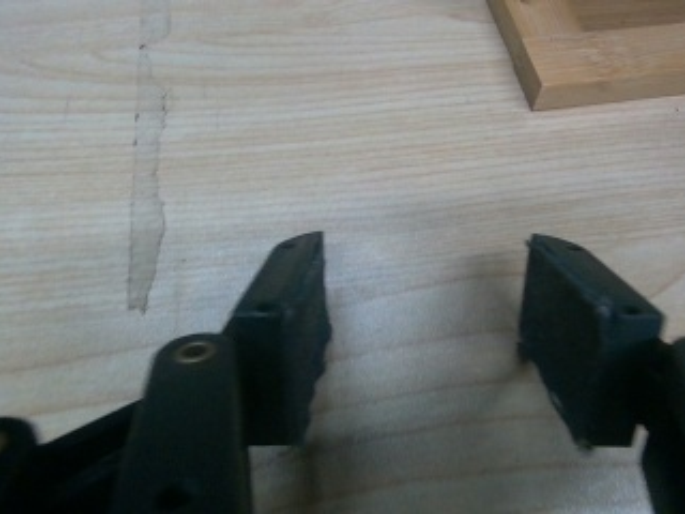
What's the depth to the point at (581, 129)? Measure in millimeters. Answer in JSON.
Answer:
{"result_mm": 131}
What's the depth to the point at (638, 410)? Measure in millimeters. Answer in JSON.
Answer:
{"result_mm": 67}
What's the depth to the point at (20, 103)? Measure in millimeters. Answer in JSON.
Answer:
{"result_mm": 149}
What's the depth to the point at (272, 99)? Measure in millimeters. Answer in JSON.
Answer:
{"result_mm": 144}
